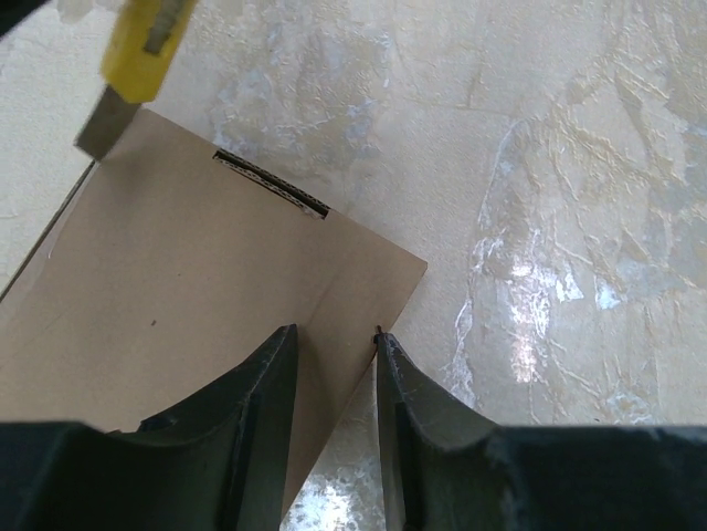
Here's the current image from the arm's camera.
the express box at (188, 300) depth value ... 0.154 meters
depth to point (152, 243) ... 0.158 meters
depth of point (519, 364) ... 0.172 meters
point (103, 417) vs point (468, 75) closest ... Point (103, 417)
closest to lens, point (233, 191) or point (262, 106) ... Point (233, 191)
